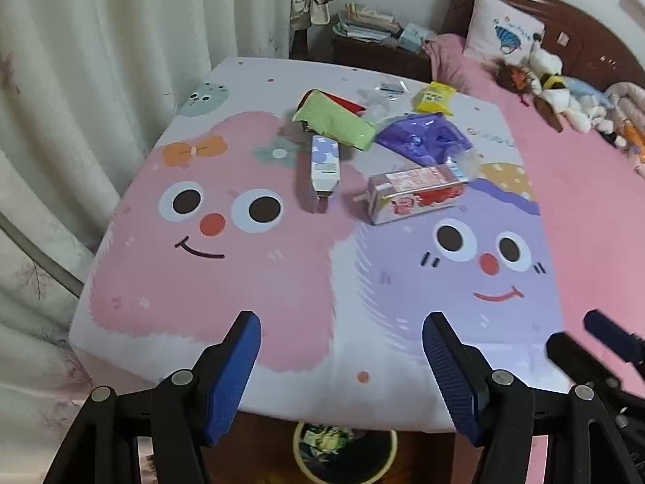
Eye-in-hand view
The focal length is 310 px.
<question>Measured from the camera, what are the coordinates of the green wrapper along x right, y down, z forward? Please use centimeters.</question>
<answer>[-0.9, -17.1, 42.1]</answer>
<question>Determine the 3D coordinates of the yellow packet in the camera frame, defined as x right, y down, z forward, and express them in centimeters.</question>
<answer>[18.4, -29.0, 53.8]</answer>
